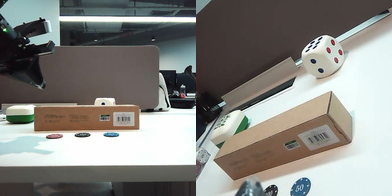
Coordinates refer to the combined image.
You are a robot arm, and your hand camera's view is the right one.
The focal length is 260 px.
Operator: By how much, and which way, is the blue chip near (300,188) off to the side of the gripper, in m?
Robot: right: 0.04 m
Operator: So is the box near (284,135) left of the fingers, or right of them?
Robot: right
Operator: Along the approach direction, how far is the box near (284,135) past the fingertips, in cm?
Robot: 28 cm
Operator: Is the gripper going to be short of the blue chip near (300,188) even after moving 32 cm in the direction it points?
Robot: no
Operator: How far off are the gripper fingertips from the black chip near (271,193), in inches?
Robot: 15 in
